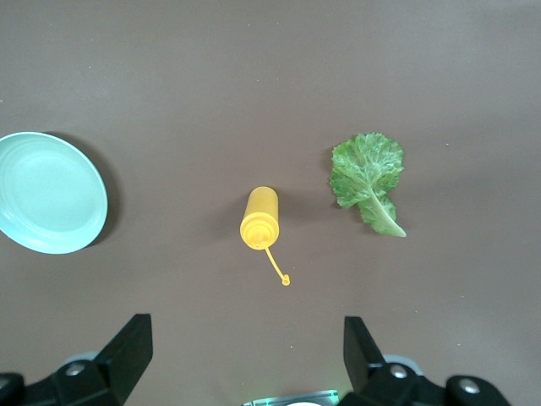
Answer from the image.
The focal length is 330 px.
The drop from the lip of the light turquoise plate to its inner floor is 18 millimeters.
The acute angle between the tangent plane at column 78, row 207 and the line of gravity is 88°.
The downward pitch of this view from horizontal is 71°.
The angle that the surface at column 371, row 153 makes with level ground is 21°.
